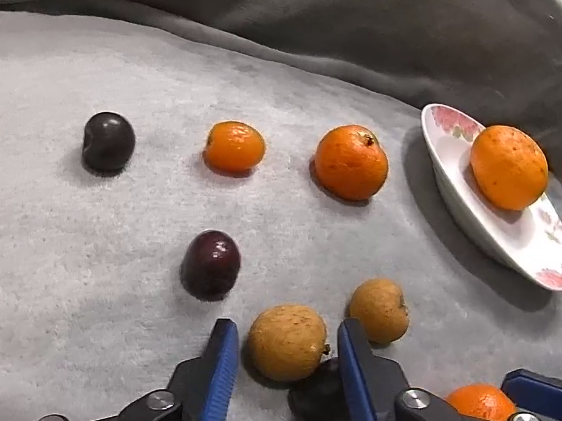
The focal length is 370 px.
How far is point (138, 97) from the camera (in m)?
0.18
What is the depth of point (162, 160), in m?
0.16
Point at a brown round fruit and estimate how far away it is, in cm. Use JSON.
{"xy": [378, 302], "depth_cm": 14.6}
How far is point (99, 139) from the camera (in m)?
0.14
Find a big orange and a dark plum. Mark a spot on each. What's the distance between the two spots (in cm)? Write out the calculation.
Big orange: pixel (350, 165), depth ≈ 18.4 cm
Dark plum: pixel (212, 261), depth ≈ 12.5 cm
Gap in the image plane ≈ 7.2 cm
Depth gap = 18.4 - 12.5 = 5.9 cm
Distance = sqrt(gap in the image plane^2 + depth gap^2) = sqrt(7.2^2 + 5.9^2) = 9.3 cm
